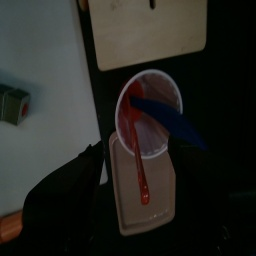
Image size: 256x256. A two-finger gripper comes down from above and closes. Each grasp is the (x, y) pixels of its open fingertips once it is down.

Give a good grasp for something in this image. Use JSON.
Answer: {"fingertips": [[122, 157], [155, 162]]}

